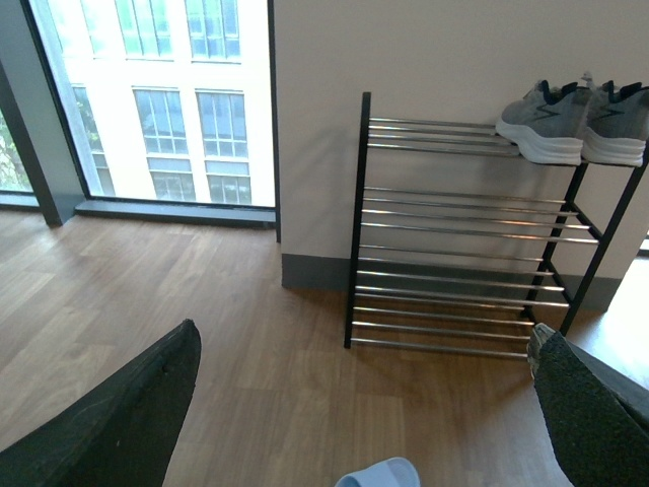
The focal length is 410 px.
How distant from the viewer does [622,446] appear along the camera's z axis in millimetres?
71

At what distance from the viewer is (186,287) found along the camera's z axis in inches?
44.45

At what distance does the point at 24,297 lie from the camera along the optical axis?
1.083 metres

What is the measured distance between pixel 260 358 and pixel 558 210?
76.1 cm

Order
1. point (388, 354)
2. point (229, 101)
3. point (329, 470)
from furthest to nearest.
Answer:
point (229, 101)
point (388, 354)
point (329, 470)

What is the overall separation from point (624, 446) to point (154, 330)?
103.1 cm

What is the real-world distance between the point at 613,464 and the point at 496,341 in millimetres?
966

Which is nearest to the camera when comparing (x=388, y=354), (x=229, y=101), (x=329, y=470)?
(x=329, y=470)

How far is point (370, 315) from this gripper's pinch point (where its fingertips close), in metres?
0.939

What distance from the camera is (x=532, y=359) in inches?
3.93

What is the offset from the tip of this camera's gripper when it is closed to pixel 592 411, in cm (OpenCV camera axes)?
(4.2, 1.0, -2.5)

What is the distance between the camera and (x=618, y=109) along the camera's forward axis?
59.8 cm

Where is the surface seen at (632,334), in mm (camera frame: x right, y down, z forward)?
(745, 205, 970)

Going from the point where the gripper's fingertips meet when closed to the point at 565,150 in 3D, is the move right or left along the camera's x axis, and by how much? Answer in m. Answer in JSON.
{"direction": "right", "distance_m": 0.359}

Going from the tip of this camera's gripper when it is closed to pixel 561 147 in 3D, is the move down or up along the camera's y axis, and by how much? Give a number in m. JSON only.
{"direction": "up", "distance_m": 0.177}

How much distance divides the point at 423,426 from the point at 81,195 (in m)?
1.502

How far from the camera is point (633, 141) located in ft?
1.952

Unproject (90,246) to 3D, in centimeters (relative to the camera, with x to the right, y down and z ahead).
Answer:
(-76.4, -1.1, 131.5)

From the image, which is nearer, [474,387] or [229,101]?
[474,387]

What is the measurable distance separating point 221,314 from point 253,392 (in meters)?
0.268

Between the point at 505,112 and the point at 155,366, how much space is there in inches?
32.29

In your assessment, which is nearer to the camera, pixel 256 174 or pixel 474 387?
pixel 474 387

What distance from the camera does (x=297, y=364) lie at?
88.5 cm

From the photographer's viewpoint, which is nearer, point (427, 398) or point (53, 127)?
point (427, 398)

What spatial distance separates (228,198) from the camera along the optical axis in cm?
159.9

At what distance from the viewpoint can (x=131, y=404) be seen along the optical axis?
0.232 feet

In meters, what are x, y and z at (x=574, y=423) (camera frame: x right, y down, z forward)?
(0.051, 0.035, 0.082)
